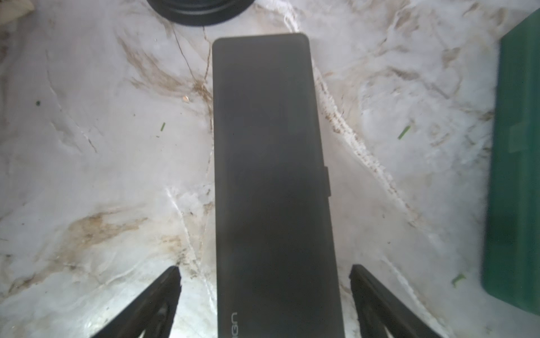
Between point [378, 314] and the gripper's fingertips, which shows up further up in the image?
the gripper's fingertips
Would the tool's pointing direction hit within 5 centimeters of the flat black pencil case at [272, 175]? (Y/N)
Y
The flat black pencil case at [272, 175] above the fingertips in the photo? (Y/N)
Y
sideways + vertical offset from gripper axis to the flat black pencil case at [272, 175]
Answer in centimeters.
0.3 centimeters right / 3.3 centimeters up
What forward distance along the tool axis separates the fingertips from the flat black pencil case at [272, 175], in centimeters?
3.9 centimeters
